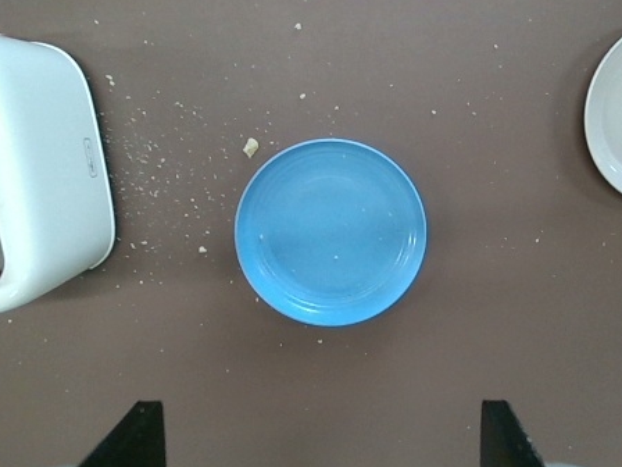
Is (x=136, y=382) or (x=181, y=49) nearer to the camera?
(x=181, y=49)

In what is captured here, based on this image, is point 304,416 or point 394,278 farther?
point 304,416

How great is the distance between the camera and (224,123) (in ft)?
1.845

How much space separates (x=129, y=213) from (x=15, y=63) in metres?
0.191

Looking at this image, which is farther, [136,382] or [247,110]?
[136,382]

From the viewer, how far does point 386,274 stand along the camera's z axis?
0.580 metres

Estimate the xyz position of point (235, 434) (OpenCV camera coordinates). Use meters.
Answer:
(-0.086, 0.231, 0.641)

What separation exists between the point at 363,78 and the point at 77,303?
0.393 metres

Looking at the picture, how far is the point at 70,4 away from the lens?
54.4 centimetres

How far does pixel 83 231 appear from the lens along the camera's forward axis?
0.511 metres

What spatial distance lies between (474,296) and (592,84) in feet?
0.840

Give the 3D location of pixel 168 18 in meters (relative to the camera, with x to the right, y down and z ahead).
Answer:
(-0.142, -0.215, 0.542)

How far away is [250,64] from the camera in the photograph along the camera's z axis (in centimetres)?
54.8

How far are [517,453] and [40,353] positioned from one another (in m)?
0.622

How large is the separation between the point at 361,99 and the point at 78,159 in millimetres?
278

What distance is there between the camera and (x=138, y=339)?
620 mm

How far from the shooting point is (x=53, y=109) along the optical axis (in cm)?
47.7

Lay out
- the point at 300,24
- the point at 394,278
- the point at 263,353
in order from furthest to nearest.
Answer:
1. the point at 263,353
2. the point at 394,278
3. the point at 300,24

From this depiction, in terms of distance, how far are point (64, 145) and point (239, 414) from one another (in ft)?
1.142

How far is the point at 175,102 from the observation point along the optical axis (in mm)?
560

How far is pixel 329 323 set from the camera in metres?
0.579

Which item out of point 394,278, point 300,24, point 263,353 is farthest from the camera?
point 263,353

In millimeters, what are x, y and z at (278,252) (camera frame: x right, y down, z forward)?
(-34, 20, 584)
